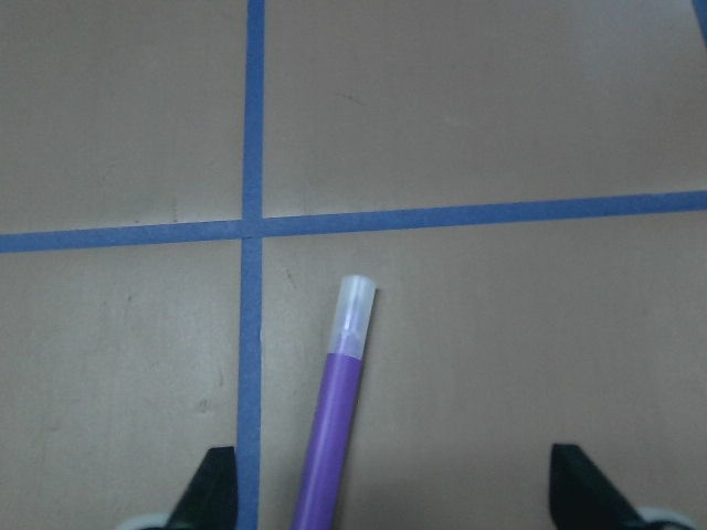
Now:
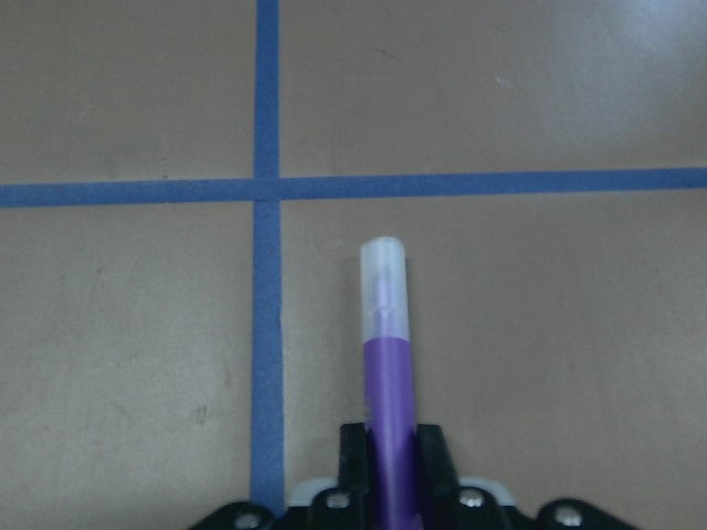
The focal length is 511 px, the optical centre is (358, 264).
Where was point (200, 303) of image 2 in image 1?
[202, 322]
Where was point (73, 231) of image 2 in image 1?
[110, 267]
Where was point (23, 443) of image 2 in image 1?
[84, 424]
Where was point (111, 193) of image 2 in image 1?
[135, 236]
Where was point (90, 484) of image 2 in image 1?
[128, 453]
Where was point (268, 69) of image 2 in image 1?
[255, 120]
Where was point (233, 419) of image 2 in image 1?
[225, 409]
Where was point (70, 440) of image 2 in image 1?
[114, 423]
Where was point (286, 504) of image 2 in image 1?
[261, 469]
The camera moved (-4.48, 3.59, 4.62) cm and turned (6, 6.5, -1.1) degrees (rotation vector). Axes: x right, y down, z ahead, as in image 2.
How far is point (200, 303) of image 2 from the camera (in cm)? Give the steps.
Same point in image 1: (202, 322)
Lens distortion: small
Corrected for the turn = (202, 322) rotated by (-6, -6.5, 1.1) degrees = (131, 377)
Parallax in y = 377 - 303 = 74 px
Pixels from centre = 377 - 264 = 113 px
Depth = (focal length × move down - pixels from centre × move ahead) / parallax = (511 × 3.59 - 113 × 4.62) / 74 = (1834.49 - 522.06) / 74 = 1312.43 / 74 = 17.7 cm
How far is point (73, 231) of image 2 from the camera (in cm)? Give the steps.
Same point in image 1: (110, 267)
Lens distortion: small
Corrected for the turn = (110, 267) rotated by (-6, -6.5, 1.1) degrees = (32, 317)
Parallax in y = 317 - 231 = 86 px
Pixels from centre = 317 - 264 = 53 px
Depth = (focal length × move down - pixels from centre × move ahead) / parallax = (511 × 3.59 - 53 × 4.62) / 86 = (1834.49 - 244.86) / 86 = 1589.63 / 86 = 18.5 cm
